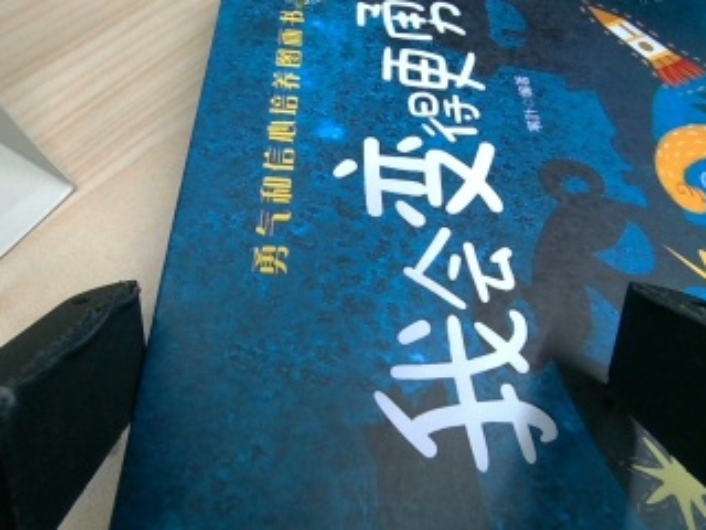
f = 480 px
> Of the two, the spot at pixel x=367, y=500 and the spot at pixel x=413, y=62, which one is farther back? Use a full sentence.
Comparing the spot at pixel x=367, y=500 with the spot at pixel x=413, y=62, the object at greater depth is the spot at pixel x=413, y=62.
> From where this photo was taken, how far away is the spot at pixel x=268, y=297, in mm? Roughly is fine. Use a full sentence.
In camera coordinates, the spot at pixel x=268, y=297 has a depth of 89 mm.
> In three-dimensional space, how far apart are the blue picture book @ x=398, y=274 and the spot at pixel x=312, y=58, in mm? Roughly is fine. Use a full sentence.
The distance separating the blue picture book @ x=398, y=274 and the spot at pixel x=312, y=58 is roughly 69 mm.
